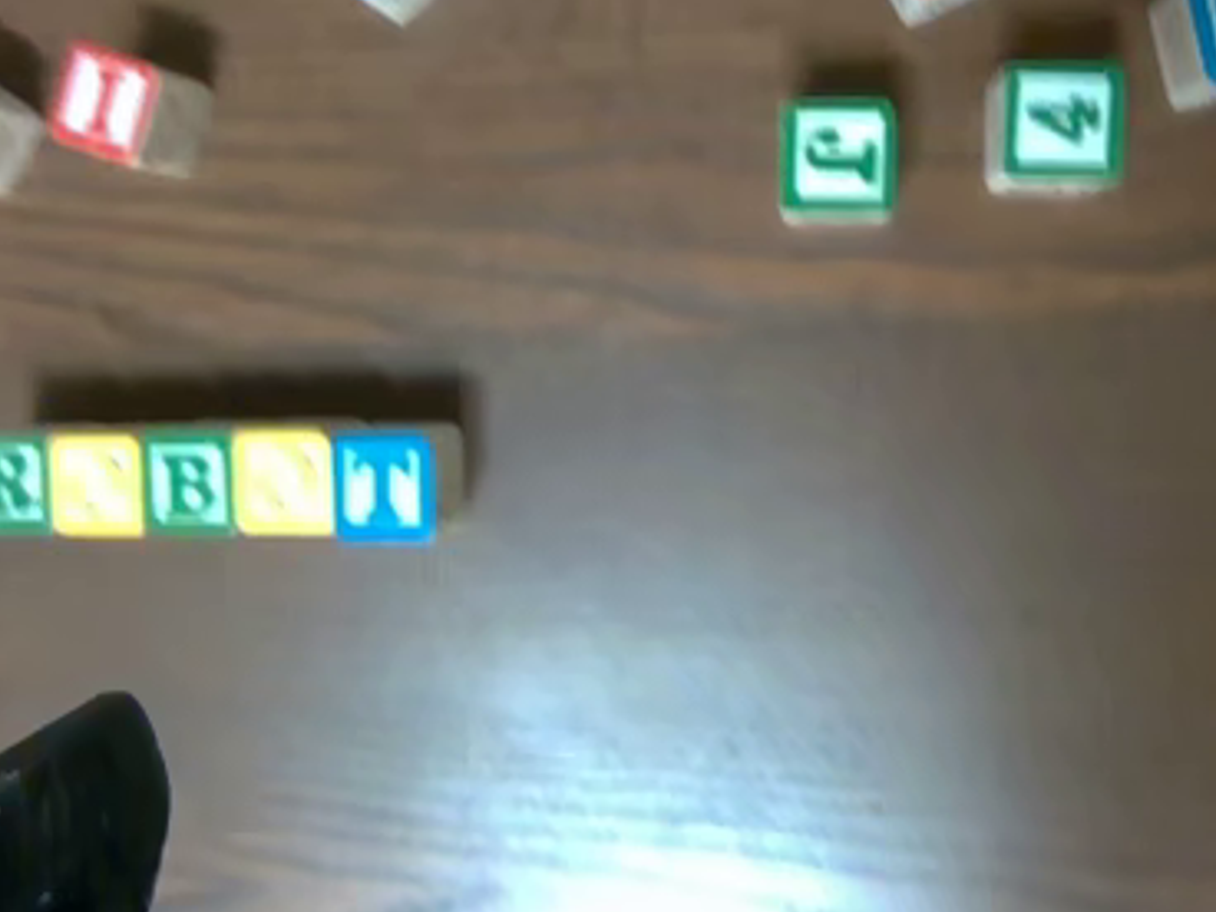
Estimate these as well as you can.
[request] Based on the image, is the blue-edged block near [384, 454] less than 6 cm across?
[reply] yes
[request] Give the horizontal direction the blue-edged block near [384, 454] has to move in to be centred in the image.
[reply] right
